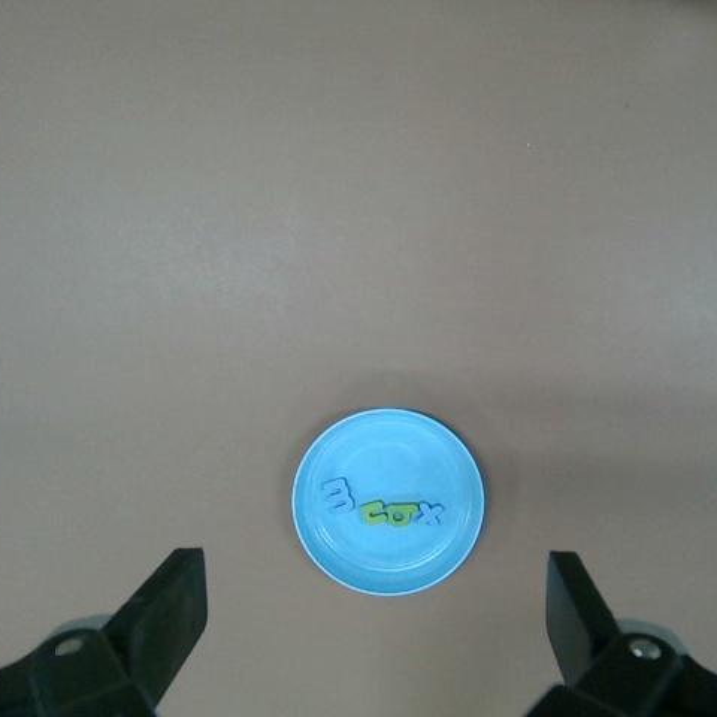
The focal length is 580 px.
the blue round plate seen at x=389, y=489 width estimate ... 7.8 in
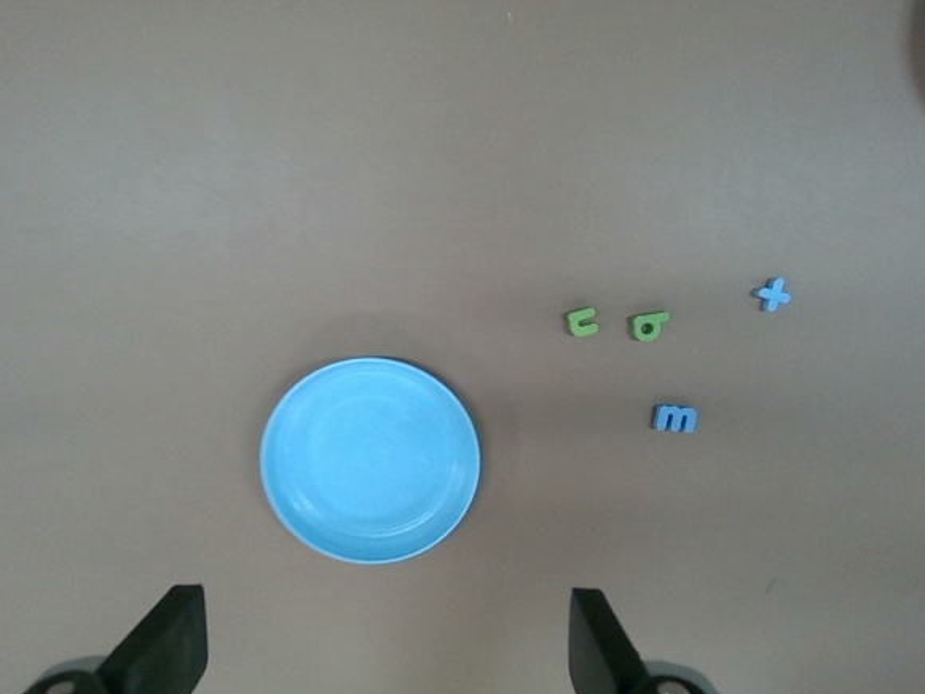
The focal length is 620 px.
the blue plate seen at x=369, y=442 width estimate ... 7.9 in
